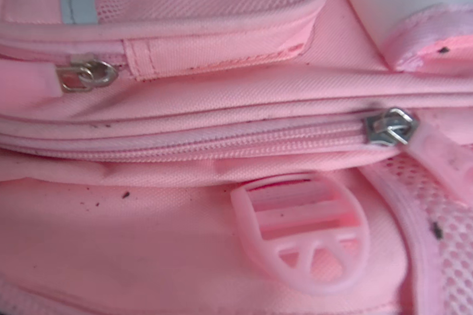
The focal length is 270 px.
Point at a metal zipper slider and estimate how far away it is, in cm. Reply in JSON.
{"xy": [89, 73], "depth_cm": 9.4}
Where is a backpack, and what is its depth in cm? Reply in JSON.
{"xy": [204, 159], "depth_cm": 9.6}
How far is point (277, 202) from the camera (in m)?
0.089
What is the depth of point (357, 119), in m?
0.087
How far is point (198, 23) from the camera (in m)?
0.090
